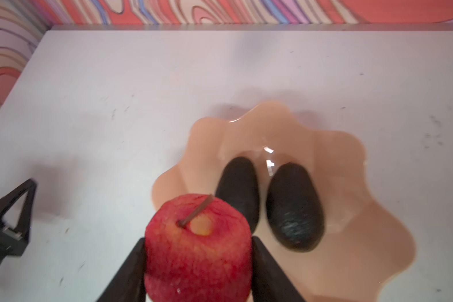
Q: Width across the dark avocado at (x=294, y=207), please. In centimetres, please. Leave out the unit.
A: 5.8
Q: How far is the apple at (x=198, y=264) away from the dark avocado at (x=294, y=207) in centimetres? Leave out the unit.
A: 16.9
